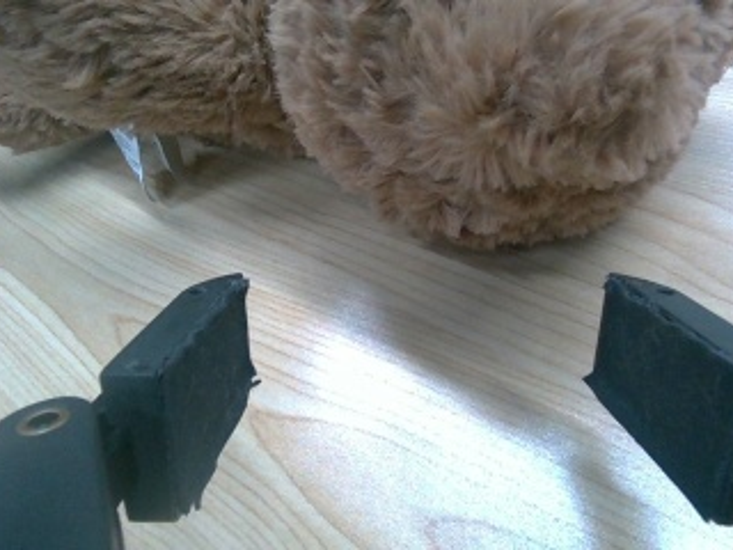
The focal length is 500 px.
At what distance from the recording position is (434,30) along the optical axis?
0.107 metres

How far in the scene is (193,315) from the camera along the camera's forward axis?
7.2 centimetres

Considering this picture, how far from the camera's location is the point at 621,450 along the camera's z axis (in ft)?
0.366

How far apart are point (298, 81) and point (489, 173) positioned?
0.055 m

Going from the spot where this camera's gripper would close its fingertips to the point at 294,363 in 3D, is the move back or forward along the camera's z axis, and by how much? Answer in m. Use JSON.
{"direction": "forward", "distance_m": 0.036}

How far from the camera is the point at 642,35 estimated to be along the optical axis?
0.317ft

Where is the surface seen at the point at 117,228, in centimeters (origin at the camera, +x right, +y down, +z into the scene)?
(-10.7, -2.0, 21.6)

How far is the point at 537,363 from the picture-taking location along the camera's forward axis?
131mm

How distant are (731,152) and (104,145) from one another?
0.290 metres

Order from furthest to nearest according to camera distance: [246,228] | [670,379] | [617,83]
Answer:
[246,228], [617,83], [670,379]

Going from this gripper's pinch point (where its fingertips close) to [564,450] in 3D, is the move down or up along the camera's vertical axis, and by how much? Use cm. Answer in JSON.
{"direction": "down", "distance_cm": 3.4}

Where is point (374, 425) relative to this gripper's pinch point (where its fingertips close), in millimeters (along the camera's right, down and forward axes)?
(-10, 32, 17)

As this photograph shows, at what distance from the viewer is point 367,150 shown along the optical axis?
0.133 m

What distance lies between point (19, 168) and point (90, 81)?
16.8cm

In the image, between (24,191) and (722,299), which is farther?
(24,191)

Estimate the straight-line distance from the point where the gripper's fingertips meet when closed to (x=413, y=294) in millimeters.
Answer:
44

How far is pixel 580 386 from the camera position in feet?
0.406

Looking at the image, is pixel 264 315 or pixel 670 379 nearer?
pixel 670 379

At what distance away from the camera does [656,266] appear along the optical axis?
14.3 centimetres

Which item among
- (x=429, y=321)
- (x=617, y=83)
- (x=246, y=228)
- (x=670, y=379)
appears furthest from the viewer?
(x=246, y=228)

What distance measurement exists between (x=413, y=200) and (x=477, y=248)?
0.033 m

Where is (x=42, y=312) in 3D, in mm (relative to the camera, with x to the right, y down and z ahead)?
(-121, 14, 188)

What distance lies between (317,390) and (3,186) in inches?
9.13

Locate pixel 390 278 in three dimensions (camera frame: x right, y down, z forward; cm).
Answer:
(0.8, 0.1, 16.2)

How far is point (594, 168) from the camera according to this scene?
112 mm

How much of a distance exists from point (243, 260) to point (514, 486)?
0.392ft

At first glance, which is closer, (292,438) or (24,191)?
(292,438)
